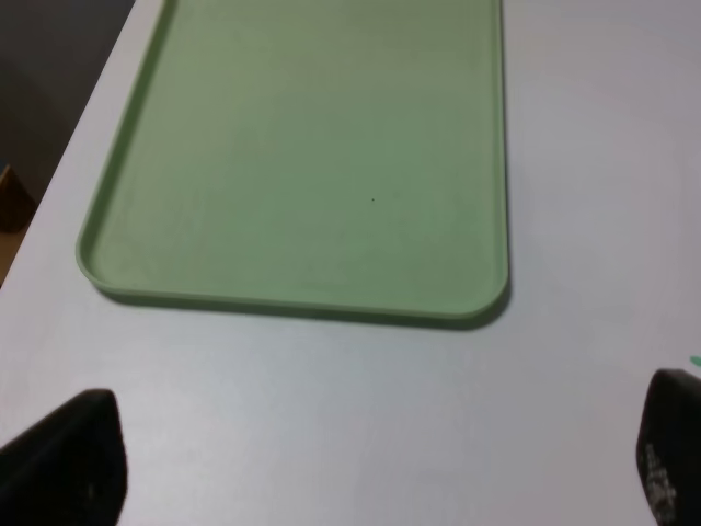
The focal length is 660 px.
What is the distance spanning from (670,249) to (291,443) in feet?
0.857

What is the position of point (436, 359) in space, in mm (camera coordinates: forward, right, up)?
(380, 50, -56)

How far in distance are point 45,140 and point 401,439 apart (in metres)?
0.985

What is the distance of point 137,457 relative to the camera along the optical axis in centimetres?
35.1

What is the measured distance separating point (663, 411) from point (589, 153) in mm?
389

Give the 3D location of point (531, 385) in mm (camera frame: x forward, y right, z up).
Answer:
(371, 101, -69)

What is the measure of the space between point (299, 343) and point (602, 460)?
0.174 metres

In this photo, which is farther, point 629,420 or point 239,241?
point 239,241

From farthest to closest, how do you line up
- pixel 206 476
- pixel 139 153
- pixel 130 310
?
1. pixel 139 153
2. pixel 130 310
3. pixel 206 476

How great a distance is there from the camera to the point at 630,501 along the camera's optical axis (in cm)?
33.8

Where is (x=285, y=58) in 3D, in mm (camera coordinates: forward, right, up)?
(513, -49, 155)

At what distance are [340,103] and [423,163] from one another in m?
0.081

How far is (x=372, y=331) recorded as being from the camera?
1.278ft

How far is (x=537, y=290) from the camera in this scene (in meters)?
0.403

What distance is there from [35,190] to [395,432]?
3.608 ft

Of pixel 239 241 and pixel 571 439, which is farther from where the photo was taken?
pixel 239 241

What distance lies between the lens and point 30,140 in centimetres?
113.3

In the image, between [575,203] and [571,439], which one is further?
[575,203]

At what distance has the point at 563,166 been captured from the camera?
456 mm

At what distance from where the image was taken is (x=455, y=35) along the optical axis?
526 mm

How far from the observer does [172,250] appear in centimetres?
41.8

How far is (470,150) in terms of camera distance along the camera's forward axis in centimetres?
46.1

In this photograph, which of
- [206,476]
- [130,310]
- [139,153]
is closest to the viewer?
[206,476]
